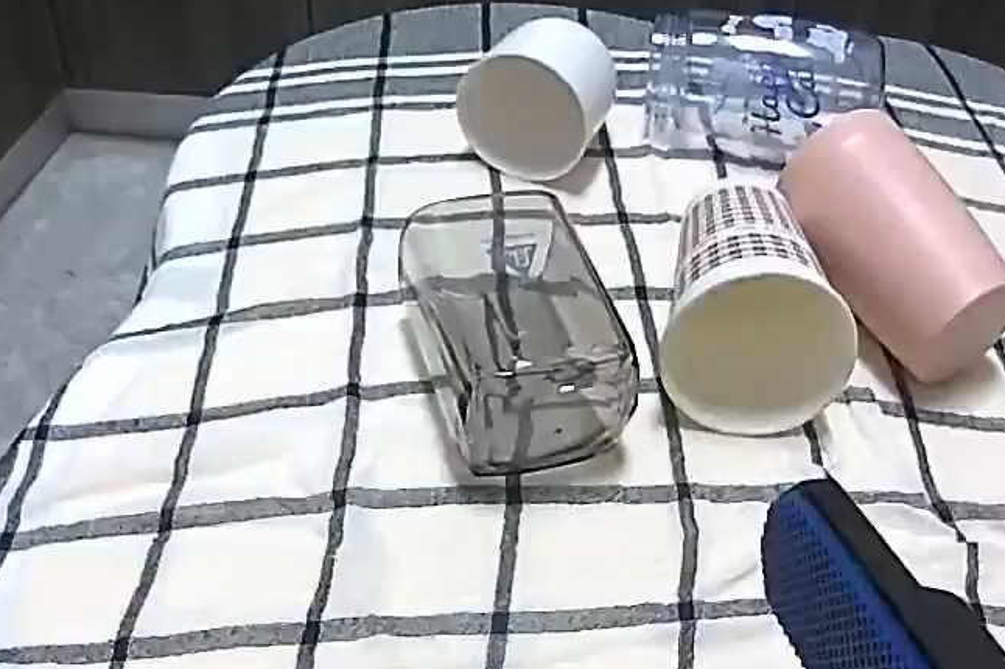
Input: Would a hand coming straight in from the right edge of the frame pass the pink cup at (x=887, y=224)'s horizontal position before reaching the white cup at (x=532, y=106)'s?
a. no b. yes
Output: b
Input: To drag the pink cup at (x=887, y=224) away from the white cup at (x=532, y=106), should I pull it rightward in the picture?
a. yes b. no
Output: a
